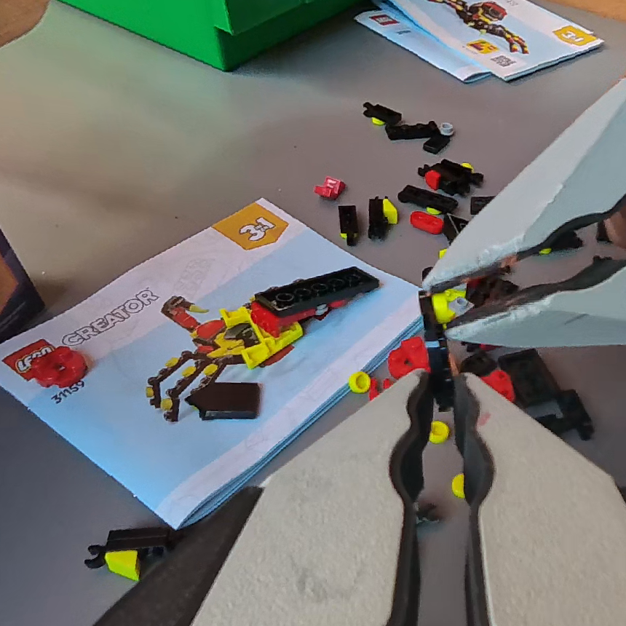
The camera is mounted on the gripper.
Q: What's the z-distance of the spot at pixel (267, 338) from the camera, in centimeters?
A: approximately 23.4 cm
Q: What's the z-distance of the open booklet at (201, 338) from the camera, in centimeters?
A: approximately 24.1 cm
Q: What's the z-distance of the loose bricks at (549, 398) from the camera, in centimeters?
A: approximately 20.3 cm
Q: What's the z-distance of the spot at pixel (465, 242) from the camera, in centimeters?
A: approximately 14.1 cm
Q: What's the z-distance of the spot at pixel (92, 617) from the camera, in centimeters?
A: approximately 16.9 cm
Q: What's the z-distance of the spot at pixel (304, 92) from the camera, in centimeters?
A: approximately 37.8 cm
